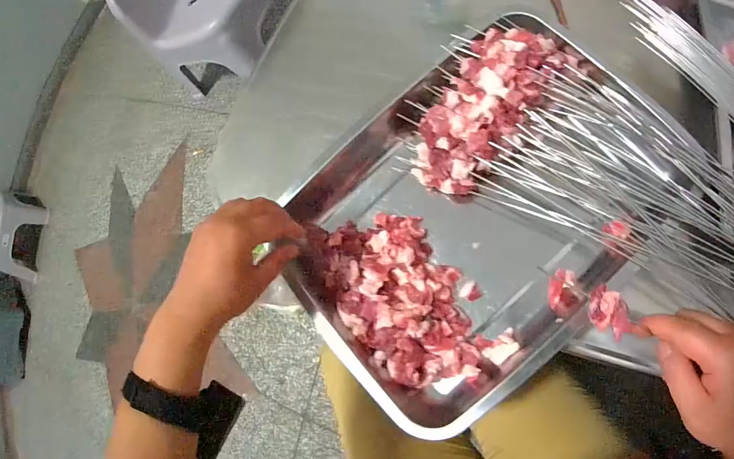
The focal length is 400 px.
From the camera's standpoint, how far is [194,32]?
1.017 meters

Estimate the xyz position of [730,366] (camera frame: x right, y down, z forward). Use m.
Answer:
(0.187, 0.073, 0.136)

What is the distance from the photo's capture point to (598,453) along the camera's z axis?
30.8 centimetres

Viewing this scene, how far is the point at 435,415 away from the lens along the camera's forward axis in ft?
1.067

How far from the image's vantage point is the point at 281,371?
0.961m

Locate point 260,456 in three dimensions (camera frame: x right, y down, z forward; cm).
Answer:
(-31.5, 59.5, 93.5)

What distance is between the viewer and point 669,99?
320mm

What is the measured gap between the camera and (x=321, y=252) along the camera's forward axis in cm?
38.4

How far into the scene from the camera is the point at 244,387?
945 millimetres

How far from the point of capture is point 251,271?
28.3 cm

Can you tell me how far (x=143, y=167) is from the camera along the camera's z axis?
1.305 meters
